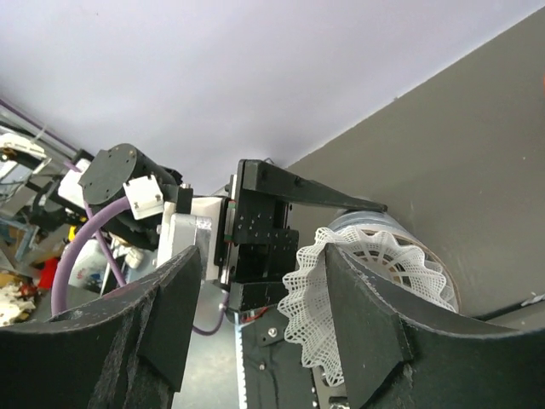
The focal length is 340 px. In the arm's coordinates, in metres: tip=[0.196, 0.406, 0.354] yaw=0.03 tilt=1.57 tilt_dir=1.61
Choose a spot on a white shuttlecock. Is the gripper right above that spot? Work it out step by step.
White shuttlecock: pixel (312, 321)
Spot straight below the gripper: (293, 275)
Error right in the image ≈ 0.002 m
Error up in the image ≈ -0.020 m
Image right, in the arm's axes = (cos(yaw), sin(yaw)) = (cos(0.03), sin(0.03)) = (1.000, 0.030)
Image up, in the arm's axes = (-sin(yaw), cos(yaw)) = (-0.030, 1.000)
Move = error right × image right + error up × image up = 0.002 × (1.000, 0.030) + (-0.020) × (-0.030, 1.000) = (0.003, -0.020) m
Target = tip + move = (0.196, 0.406) + (0.003, -0.020) = (0.199, 0.386) m
Length of the move = √(0.003² + (-0.020)²) = 0.02022 m
Lined up (within 0.02 m)? 0.02022 ≥ 0.02, so no
